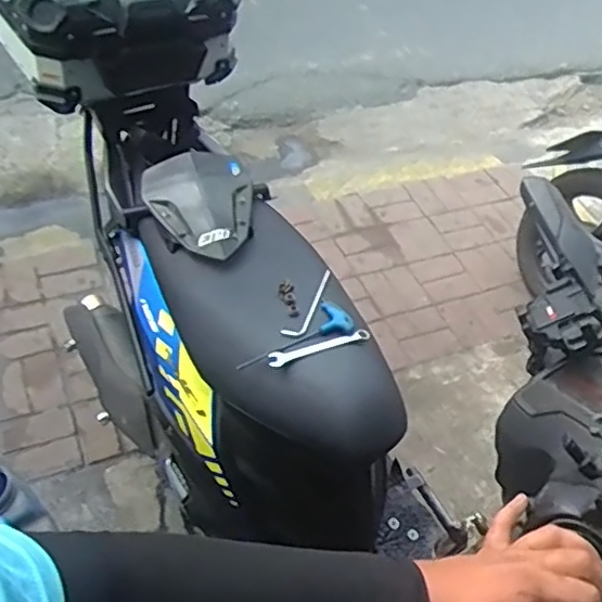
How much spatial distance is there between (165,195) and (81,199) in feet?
4.935

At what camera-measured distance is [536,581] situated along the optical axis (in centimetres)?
48.1

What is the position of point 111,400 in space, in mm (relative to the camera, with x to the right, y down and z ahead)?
(-449, 236, 1590)

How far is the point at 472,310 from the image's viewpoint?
2321 mm

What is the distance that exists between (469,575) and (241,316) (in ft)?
2.375

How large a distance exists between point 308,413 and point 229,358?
0.159 metres

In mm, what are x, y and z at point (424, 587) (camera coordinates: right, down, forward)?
(91, 211, 491)

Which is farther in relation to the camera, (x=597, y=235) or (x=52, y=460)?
(x=597, y=235)

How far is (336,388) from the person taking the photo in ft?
3.585

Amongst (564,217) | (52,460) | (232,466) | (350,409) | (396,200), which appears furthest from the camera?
(396,200)

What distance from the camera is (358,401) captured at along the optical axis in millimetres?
1097

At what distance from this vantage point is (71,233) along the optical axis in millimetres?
2378

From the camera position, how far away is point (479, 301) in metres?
2.338

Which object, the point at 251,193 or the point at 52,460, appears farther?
the point at 52,460

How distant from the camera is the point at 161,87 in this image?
1.393m

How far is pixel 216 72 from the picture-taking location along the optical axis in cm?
144.8

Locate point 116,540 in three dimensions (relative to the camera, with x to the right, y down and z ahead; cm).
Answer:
(-12.4, 16.1, 45.1)

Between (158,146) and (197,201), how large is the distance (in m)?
0.223

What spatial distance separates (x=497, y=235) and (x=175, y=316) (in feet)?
5.814

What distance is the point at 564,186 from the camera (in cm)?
233.1

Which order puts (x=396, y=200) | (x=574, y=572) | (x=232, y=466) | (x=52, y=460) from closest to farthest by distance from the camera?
(x=574, y=572) < (x=232, y=466) < (x=52, y=460) < (x=396, y=200)

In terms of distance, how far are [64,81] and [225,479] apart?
0.785 m

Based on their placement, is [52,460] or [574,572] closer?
[574,572]
